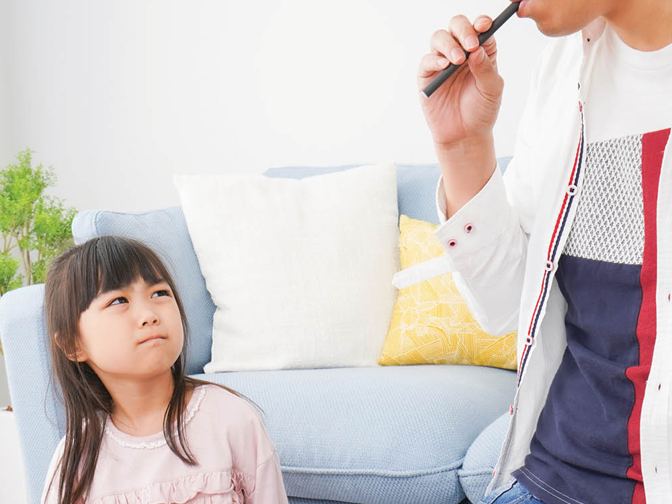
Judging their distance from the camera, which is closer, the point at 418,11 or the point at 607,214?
the point at 607,214

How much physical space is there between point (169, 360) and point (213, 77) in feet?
5.78

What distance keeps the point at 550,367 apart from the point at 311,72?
1796 millimetres

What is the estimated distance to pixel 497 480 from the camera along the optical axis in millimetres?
1039

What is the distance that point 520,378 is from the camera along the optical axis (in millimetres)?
1007

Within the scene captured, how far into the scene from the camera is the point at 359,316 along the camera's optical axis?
1822mm

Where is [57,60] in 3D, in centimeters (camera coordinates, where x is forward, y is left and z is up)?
(301, 109, 75)

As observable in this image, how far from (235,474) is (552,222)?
627mm

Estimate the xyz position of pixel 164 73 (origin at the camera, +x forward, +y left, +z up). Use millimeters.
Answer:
(2836, 628, 655)

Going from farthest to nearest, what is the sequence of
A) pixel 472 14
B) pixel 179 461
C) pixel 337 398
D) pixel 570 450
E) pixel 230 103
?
1. pixel 230 103
2. pixel 472 14
3. pixel 337 398
4. pixel 179 461
5. pixel 570 450

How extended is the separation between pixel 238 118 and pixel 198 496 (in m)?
1.79

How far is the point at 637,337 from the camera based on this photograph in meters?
0.83

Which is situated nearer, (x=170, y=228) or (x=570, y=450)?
(x=570, y=450)

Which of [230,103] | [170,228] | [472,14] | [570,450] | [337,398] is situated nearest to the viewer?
[570,450]

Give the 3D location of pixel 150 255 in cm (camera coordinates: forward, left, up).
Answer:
(128, 31, 0)

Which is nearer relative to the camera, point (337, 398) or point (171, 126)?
point (337, 398)

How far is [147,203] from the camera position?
114 inches

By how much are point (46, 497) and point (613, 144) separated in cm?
97

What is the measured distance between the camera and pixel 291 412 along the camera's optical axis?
1448mm

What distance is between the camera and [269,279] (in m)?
1.82

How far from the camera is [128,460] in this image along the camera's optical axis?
3.91ft

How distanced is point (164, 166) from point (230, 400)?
177 cm

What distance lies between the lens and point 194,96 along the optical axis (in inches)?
110
